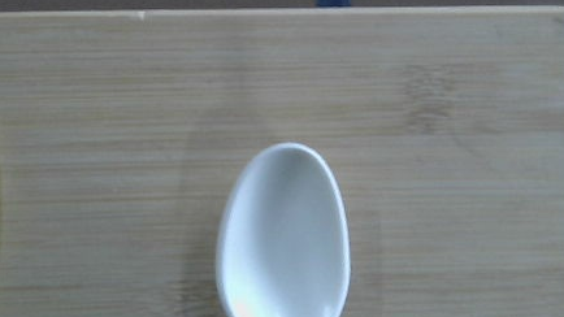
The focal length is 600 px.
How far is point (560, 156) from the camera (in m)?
0.165
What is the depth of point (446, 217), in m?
0.165
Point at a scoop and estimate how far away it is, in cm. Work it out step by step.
Position in the image: (282, 272)
Edges: (217, 285), (347, 285)
Size in pixels = 347 − 217 = 130 px
Physical size ≈ 3.3 cm
Depth = focal length × physical size / size in pixels = 600 × 3.3 / 130 = 15.2 cm
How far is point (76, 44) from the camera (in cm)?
16.1
